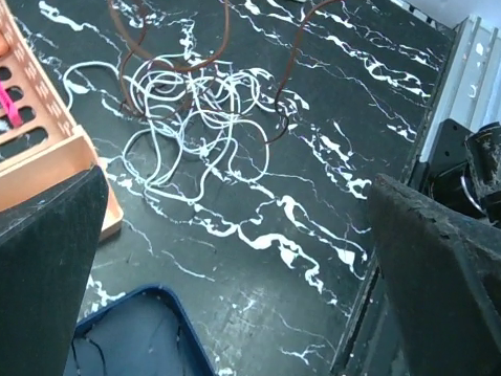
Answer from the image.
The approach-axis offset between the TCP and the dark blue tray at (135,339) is 0.8 in.
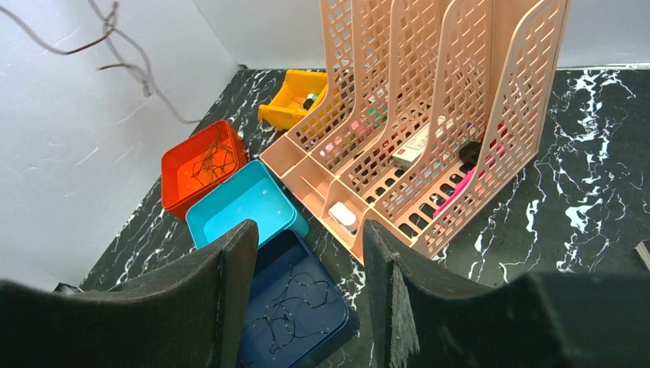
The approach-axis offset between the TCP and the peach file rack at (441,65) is 10.8 in.
